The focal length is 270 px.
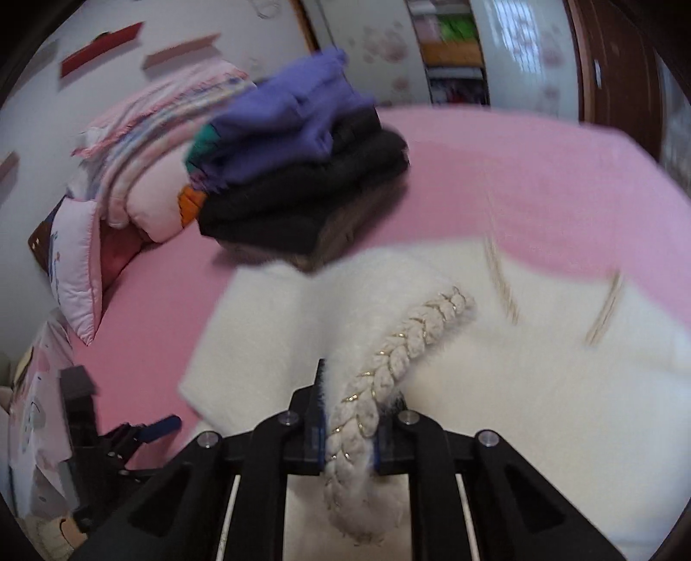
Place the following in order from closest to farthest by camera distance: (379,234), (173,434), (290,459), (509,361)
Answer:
1. (290,459)
2. (509,361)
3. (173,434)
4. (379,234)

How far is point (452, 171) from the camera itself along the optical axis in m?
0.460

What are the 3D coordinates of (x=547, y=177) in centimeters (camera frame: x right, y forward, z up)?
(40.6, 37.5, 24.2)

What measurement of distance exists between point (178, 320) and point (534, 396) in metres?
0.474

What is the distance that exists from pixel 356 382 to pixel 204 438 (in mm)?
58

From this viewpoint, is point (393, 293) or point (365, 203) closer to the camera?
point (393, 293)

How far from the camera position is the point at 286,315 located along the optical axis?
0.261 meters

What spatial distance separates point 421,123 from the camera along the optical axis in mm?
806

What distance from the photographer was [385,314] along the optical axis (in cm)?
12.2

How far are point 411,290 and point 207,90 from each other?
0.909 metres

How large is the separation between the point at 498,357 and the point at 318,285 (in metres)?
0.184

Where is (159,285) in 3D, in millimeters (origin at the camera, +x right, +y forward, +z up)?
(-405, 471, 26)

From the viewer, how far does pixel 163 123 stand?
0.485 metres

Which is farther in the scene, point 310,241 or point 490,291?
point 310,241

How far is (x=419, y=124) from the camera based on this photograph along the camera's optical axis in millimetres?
799

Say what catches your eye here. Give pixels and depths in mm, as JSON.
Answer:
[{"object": "cream coat", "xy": [540, 389], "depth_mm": 164}]

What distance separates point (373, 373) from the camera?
0.100 metres

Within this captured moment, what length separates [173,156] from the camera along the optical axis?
0.562 m
